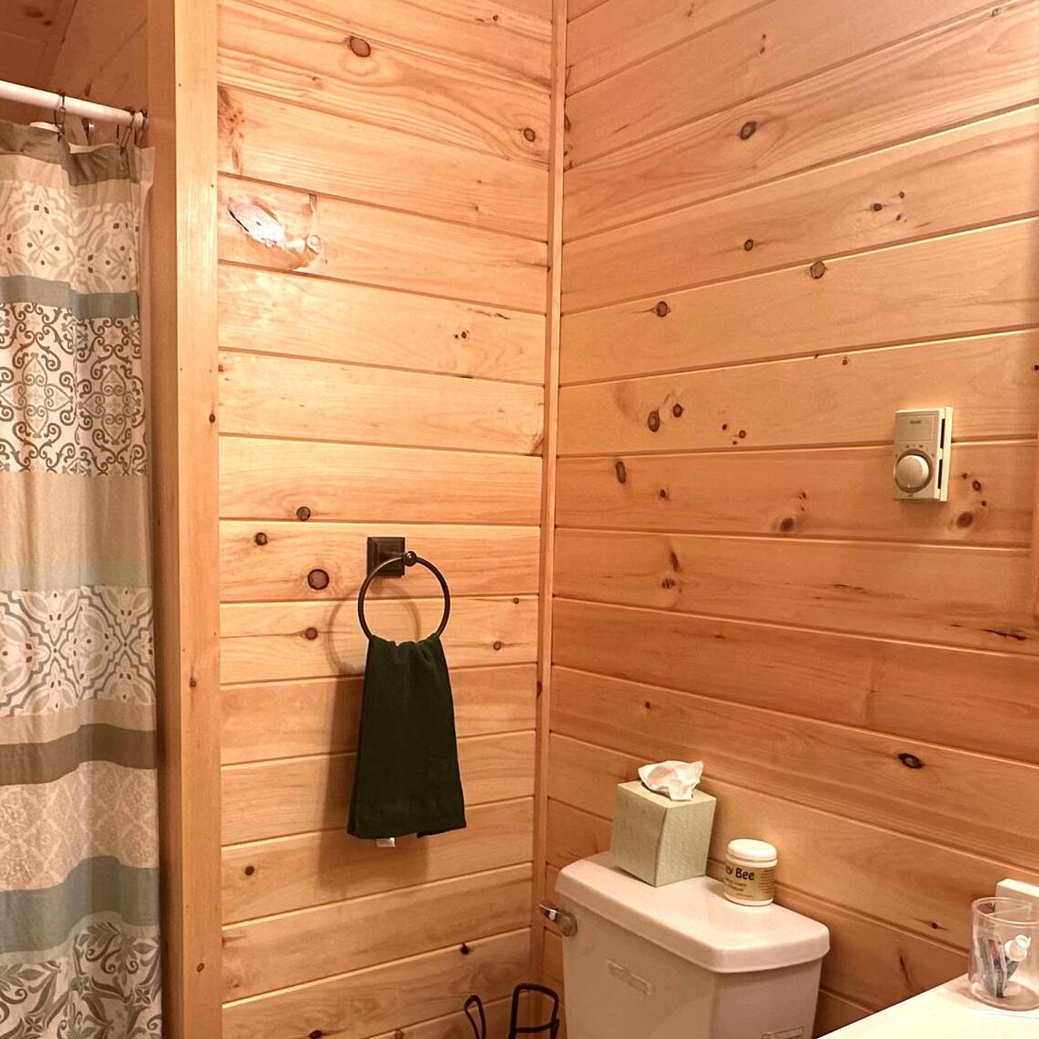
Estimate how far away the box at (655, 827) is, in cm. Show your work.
Opposite edges: (611, 833), (712, 833)
Actual span ≈ 16.2 cm
Span in the image = 712 − 611 = 101 px
Focal length ≈ 1110 px
Distance from the camera = focal length × actual span / span in the image = 1110 × 16.2 / 101 = 178.0 cm
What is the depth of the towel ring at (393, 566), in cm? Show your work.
Opposite edges: (375, 536), (375, 643)
Actual span ≈ 18.2 cm
Span in the image = 643 − 536 = 107 px
Distance from the camera = focal length × actual span / span in the image = 1110 × 18.2 / 107 = 188.8 cm
